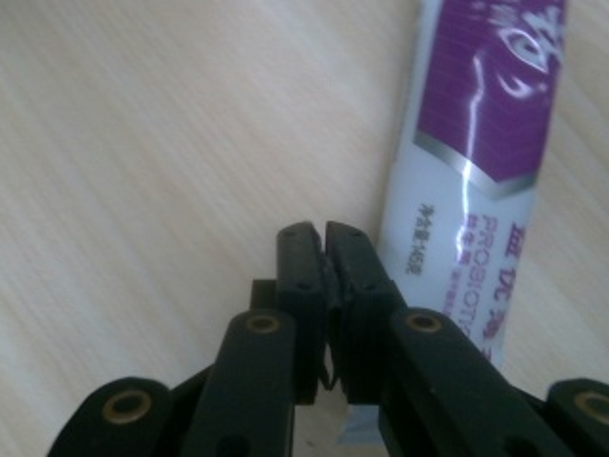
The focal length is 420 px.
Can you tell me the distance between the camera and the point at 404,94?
0.416ft

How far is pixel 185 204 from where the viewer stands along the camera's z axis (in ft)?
0.41

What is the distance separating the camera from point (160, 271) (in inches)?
4.88

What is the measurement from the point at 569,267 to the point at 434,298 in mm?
55

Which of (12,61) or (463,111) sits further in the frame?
(12,61)

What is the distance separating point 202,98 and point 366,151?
0.05 metres

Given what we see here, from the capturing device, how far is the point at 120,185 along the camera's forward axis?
0.13m

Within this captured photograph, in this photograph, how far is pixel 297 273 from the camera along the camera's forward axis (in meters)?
0.08

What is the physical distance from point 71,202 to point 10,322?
0.04m

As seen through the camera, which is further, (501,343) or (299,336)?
(501,343)

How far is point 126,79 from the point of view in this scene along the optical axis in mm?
131

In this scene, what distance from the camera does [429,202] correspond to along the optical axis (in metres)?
0.12

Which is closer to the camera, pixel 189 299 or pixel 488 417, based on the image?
pixel 488 417

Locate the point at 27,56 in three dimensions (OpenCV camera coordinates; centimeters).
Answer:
(-9.3, -5.8, 13.2)

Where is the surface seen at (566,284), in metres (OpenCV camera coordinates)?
(0.074, 0.016, 0.122)

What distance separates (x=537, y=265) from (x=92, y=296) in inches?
5.22

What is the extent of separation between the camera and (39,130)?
129 mm
